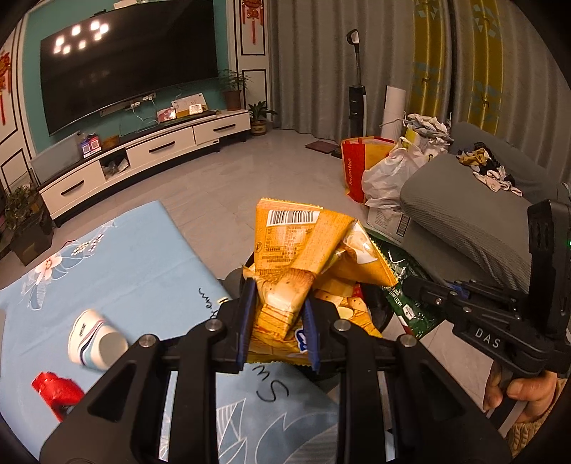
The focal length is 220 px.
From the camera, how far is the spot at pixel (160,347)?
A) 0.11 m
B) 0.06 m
B
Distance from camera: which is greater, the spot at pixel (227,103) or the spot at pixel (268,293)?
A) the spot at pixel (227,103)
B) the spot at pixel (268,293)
A
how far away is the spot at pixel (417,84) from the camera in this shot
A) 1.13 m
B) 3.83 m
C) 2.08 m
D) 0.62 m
A
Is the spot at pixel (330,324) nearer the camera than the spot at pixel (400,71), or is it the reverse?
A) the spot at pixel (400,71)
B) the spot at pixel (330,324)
B
